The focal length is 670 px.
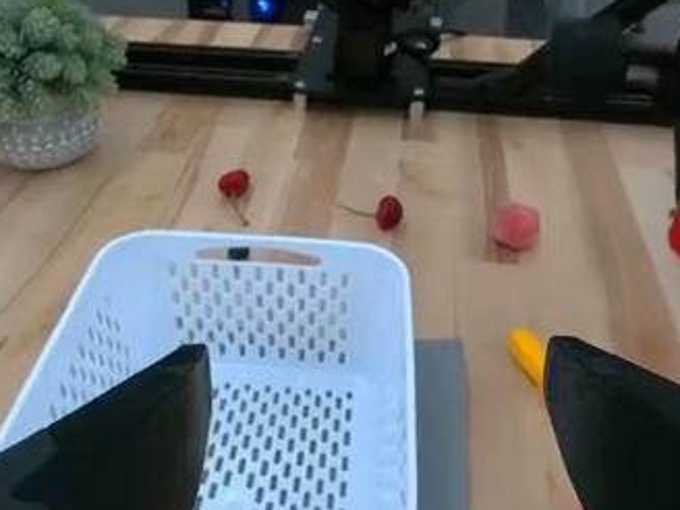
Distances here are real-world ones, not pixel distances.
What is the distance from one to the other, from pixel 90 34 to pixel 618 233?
0.411 m

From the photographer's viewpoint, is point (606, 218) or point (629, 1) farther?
point (629, 1)

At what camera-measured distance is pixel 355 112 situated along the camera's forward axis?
24.49 inches

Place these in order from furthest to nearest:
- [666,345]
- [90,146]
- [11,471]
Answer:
[90,146]
[666,345]
[11,471]

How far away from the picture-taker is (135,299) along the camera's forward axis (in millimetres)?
340

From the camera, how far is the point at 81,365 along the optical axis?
0.294 meters

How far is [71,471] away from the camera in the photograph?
6.3 centimetres

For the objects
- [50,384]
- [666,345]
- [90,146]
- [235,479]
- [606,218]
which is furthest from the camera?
[90,146]

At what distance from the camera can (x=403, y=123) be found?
60.6cm

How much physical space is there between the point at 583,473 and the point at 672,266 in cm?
41.1

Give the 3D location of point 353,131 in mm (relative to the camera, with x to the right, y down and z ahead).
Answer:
(11, -109, 594)

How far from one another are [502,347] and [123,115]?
40.6 cm

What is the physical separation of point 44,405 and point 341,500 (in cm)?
13.9

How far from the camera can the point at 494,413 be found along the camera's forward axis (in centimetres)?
36.0

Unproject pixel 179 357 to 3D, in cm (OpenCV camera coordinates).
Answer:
(-2.4, 1.5, 9.9)

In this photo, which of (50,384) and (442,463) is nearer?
(50,384)

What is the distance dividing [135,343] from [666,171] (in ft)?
1.448

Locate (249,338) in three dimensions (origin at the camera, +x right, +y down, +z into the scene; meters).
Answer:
(-0.050, 0.046, 0.365)

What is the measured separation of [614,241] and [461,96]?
0.212 m

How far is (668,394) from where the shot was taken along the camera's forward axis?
0.084 meters

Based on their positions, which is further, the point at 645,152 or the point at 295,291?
the point at 645,152

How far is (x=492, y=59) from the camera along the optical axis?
2.299ft

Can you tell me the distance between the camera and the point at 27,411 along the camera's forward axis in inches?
9.84
